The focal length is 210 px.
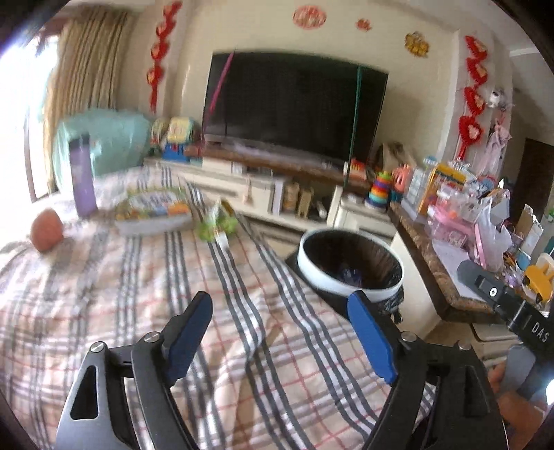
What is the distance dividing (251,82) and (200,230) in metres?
1.260

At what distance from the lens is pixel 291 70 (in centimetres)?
103.9

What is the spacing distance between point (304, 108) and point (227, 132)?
57.8 centimetres

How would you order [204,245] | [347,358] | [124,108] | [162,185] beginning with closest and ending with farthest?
[347,358] → [204,245] → [162,185] → [124,108]

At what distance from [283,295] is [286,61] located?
4.610 feet

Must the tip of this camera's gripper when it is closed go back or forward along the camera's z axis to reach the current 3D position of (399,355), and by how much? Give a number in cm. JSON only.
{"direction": "back", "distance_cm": 7.3}

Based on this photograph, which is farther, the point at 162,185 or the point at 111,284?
the point at 162,185

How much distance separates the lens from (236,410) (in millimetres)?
147

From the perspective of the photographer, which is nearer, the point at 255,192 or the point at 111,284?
the point at 111,284

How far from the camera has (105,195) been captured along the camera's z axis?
0.438m

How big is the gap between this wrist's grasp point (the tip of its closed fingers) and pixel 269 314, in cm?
14.2

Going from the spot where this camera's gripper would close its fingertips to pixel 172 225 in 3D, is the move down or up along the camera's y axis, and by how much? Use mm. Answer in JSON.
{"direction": "up", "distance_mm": 57}

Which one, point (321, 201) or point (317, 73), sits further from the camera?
point (321, 201)

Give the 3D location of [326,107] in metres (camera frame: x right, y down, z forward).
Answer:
(0.285, -0.802, 1.113)

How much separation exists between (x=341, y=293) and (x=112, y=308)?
1.044ft

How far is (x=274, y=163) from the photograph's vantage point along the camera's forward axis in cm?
121.6

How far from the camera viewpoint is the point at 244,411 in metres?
0.149

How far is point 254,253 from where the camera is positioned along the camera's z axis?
357 millimetres

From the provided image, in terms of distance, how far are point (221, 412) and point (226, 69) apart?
165.8 cm

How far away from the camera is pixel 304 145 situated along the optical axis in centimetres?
129.1

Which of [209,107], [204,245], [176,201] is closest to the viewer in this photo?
[204,245]

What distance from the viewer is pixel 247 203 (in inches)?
53.24

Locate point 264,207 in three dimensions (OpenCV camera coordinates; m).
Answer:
(-0.102, -0.191, 1.340)

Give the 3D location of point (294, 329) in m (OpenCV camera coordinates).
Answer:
(0.017, 0.112, 0.242)

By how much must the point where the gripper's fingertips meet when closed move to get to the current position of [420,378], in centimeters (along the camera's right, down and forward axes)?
(4.4, 0.9, -8.6)

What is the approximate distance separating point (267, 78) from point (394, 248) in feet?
4.164

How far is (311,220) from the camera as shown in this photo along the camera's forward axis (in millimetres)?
1366
